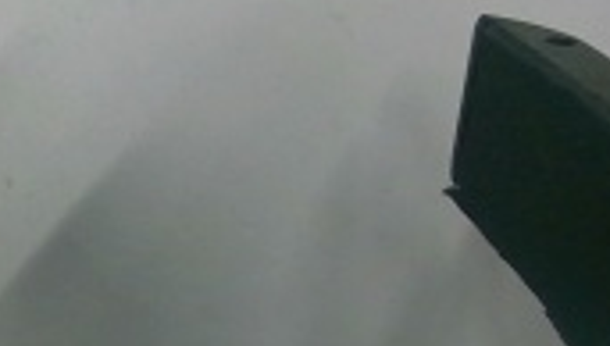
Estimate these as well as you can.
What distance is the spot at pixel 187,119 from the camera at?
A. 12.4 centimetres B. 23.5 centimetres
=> A.
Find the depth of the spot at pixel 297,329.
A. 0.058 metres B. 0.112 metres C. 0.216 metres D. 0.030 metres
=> B.
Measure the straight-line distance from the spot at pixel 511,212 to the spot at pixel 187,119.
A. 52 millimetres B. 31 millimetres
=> A.
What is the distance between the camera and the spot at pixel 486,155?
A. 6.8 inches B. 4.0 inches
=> B.
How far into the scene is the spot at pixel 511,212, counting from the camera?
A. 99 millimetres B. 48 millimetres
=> A.
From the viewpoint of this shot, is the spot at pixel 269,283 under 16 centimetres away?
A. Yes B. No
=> A.
